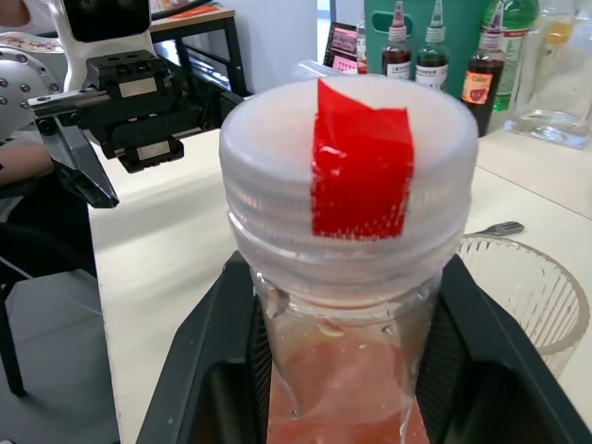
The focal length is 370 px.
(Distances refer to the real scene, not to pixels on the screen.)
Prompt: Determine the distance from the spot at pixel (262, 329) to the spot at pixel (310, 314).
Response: Straight line: 0.4 in.

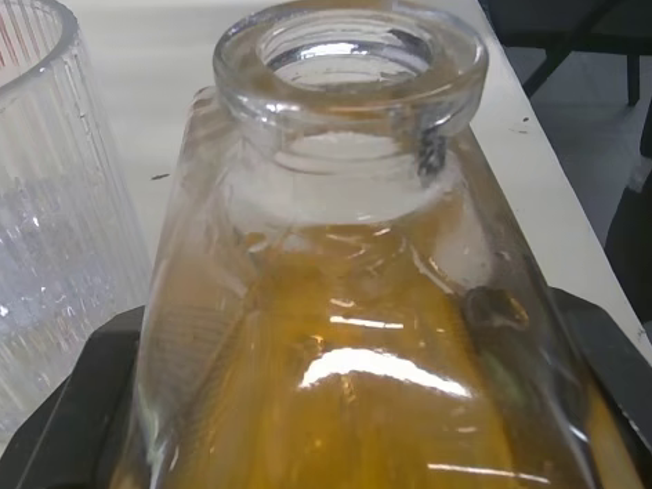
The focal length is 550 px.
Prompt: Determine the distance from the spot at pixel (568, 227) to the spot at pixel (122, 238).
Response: Straight line: 6.0 in.

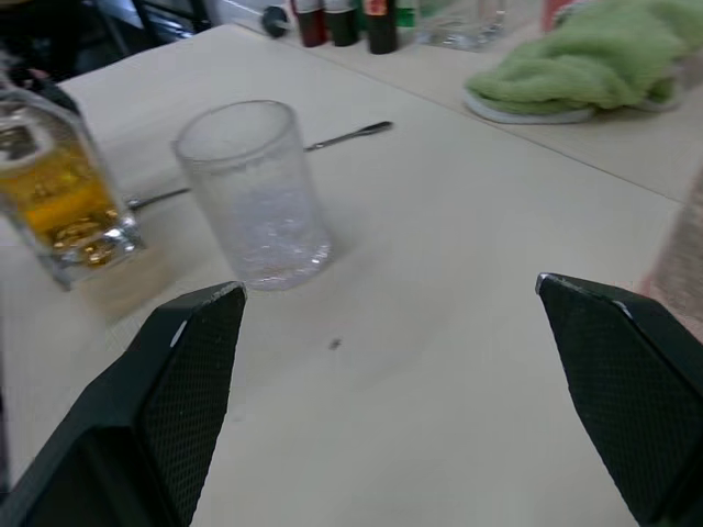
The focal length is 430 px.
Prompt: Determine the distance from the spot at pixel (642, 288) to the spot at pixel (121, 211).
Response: Straight line: 10.9 in.

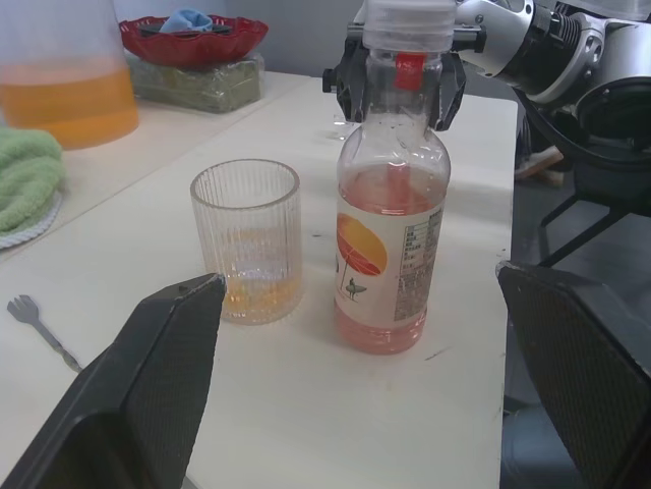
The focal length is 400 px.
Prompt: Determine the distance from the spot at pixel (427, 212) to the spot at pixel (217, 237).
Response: Straight line: 4.9 in.

